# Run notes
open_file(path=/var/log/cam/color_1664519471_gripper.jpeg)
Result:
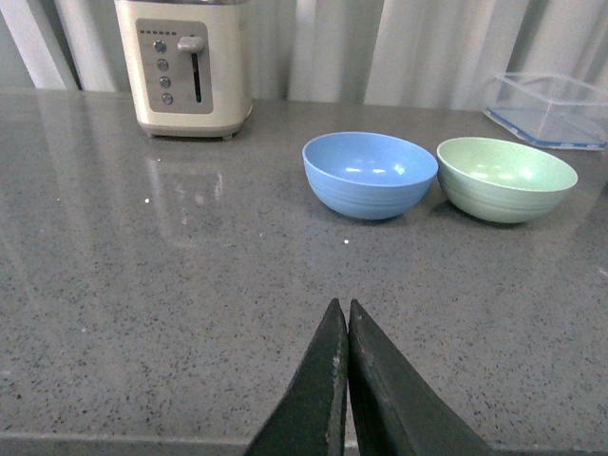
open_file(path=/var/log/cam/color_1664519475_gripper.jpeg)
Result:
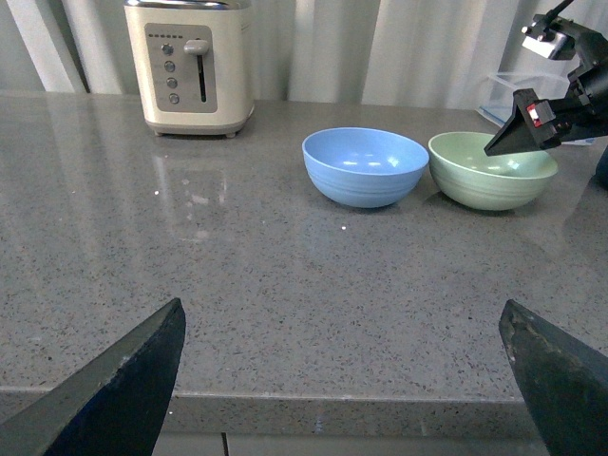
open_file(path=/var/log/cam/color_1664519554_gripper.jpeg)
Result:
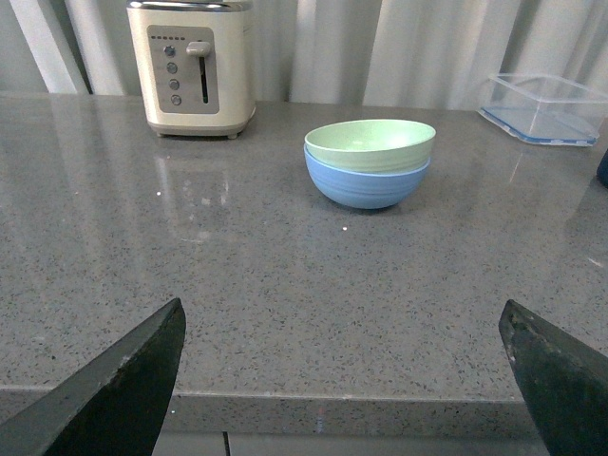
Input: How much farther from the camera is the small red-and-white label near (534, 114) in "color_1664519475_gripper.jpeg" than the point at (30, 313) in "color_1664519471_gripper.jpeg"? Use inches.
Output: 4.3
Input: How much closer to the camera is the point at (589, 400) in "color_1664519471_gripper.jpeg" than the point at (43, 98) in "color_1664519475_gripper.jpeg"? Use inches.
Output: 20.4
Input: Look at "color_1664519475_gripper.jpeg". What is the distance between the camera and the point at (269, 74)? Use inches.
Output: 30.9
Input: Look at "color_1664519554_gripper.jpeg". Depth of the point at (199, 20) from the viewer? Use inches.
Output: 18.7
